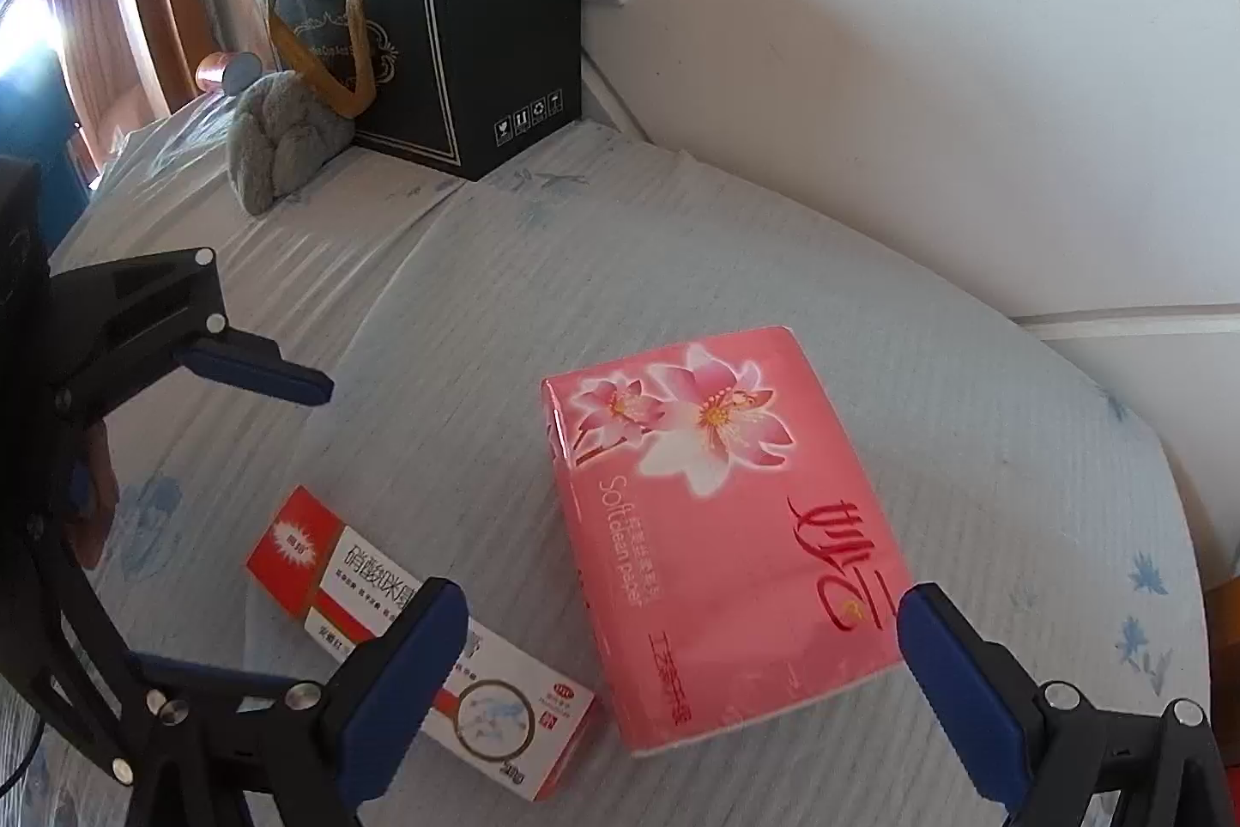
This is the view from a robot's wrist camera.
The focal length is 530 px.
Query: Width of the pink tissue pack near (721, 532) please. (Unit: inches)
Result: ~3in.
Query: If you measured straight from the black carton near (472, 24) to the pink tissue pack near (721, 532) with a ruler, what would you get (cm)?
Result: ~29cm.
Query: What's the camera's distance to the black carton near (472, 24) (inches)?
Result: ~8in.
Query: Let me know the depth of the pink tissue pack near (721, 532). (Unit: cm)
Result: ~14cm.
